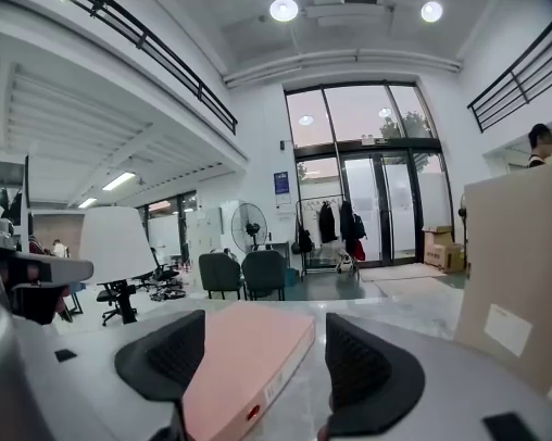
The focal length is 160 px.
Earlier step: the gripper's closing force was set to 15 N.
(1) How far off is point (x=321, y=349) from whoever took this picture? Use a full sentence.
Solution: Measured from the camera, point (x=321, y=349) is 0.29 m away.
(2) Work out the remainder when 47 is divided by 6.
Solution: The remainder is 5.
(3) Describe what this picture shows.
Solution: A gripper's two black fingers are over a table with a pink box on it, in a high-ceilinged room with chairs, a standing fan, a clothes rack and glass doors.
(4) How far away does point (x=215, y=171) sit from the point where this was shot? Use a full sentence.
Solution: In camera coordinates, point (x=215, y=171) has a depth of 3.63 m.
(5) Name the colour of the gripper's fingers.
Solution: Black.
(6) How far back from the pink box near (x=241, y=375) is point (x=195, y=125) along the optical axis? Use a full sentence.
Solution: Point (x=195, y=125) is more remote from the camera than the pink box near (x=241, y=375) by 1.72 m.
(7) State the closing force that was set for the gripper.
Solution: 15 N.
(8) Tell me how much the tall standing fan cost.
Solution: Can't tell from the photo.
